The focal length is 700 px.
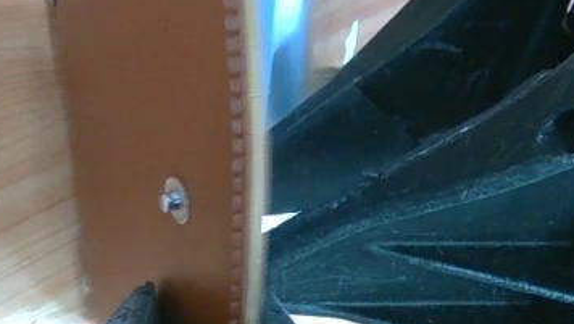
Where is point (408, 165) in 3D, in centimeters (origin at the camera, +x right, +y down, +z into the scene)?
(2.3, 0.1, 13.8)

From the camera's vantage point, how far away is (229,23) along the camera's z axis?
0.10 meters

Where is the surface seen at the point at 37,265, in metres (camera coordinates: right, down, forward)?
(-0.064, 0.026, 0.171)

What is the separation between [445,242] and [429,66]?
0.132ft

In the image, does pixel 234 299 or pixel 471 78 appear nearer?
pixel 234 299

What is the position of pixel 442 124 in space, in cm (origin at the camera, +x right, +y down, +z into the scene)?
(3.7, -0.8, 17.3)

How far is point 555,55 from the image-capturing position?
16.5cm

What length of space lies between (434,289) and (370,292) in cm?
1.4

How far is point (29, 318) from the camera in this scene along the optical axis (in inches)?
6.76

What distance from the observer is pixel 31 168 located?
16.5cm

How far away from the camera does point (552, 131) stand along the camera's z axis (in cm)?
12.4

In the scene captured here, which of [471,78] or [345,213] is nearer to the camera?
[345,213]

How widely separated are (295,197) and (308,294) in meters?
0.03

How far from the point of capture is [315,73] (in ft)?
0.75

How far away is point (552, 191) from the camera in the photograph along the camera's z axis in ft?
0.46

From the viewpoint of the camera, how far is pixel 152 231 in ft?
0.46

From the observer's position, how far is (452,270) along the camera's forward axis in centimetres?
14.7

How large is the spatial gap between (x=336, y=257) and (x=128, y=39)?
60 mm

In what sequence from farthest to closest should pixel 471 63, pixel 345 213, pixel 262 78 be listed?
pixel 471 63
pixel 345 213
pixel 262 78

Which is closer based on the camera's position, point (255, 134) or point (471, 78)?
point (255, 134)

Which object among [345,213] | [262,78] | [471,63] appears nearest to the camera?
[262,78]

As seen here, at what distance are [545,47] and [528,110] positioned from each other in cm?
4.3

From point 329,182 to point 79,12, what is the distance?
0.07 metres
